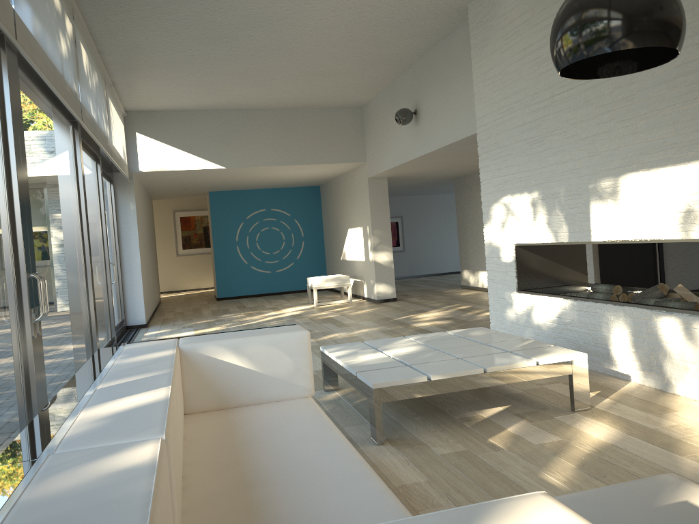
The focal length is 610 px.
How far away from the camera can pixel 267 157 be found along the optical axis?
8978 millimetres

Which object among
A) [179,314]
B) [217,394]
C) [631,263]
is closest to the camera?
[217,394]

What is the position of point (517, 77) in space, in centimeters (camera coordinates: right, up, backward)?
(132, 139, -475)

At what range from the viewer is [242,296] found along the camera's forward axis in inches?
483

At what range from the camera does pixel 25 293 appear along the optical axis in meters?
2.85

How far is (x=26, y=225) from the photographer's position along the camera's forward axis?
9.64ft

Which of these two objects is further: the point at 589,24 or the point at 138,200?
the point at 138,200

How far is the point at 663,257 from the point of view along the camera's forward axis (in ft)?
24.6

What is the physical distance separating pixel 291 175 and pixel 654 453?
8.34 meters

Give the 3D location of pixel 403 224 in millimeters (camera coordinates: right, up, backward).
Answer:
(1284, 712, -14323)

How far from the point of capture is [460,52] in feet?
19.8

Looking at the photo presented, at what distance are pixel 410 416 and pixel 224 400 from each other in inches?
52.1

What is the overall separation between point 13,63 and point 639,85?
337 cm

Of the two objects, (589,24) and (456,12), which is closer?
(589,24)

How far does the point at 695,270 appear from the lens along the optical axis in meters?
7.66

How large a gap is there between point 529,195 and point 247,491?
371 cm

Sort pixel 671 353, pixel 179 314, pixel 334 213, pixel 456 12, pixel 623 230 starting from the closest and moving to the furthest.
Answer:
pixel 671 353 < pixel 623 230 < pixel 456 12 < pixel 179 314 < pixel 334 213

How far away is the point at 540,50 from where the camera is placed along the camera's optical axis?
4.44m

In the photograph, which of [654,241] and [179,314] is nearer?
[654,241]

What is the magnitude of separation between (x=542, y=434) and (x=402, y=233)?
1145 cm

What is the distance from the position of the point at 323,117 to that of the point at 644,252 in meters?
4.86

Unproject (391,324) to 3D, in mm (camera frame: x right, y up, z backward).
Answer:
(489, -818, -7049)

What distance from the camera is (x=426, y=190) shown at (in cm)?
1289
